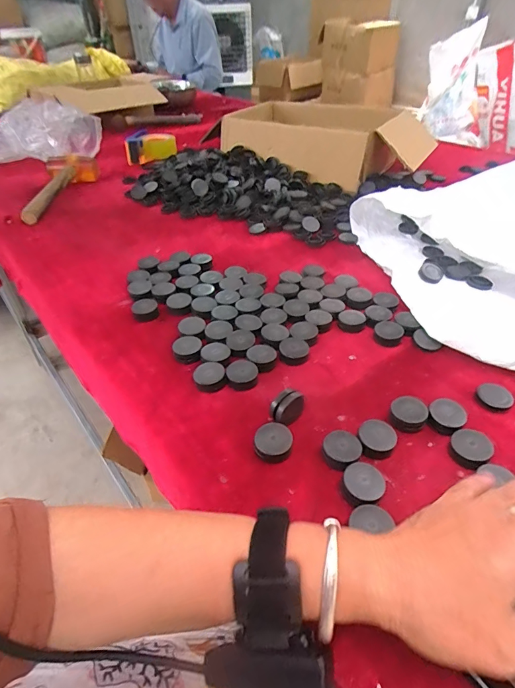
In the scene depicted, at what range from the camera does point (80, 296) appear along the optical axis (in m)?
0.562

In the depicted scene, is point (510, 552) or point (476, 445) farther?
point (476, 445)

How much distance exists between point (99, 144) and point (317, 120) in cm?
61.1

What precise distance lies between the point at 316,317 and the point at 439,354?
146 mm

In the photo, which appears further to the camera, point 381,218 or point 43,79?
point 43,79

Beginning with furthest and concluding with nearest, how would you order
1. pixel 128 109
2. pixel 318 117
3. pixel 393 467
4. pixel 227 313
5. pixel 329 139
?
1. pixel 128 109
2. pixel 318 117
3. pixel 329 139
4. pixel 227 313
5. pixel 393 467

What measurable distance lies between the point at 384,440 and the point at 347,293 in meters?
0.242

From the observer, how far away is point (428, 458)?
1.142 feet

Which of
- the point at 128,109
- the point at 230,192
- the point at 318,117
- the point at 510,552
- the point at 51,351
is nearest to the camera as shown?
the point at 510,552

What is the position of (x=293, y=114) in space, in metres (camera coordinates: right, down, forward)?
(0.099, -0.624, 1.084)

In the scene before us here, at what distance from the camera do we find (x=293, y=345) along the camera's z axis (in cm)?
45.0

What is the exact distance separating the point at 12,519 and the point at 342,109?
117.8cm

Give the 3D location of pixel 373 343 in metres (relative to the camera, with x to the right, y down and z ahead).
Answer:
(0.137, 0.000, 0.470)

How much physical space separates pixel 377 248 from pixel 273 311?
0.252m

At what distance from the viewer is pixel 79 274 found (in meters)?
0.584

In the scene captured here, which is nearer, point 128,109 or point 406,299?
point 406,299

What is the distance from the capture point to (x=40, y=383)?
1582 millimetres

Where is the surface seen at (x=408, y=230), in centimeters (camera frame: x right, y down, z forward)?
(26.0, -19.6, 68.5)

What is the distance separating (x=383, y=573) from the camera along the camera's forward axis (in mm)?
209

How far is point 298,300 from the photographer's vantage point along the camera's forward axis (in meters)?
0.519

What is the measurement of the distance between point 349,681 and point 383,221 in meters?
0.671

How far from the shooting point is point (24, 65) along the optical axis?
1.738 meters

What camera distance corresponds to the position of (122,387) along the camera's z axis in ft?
1.372
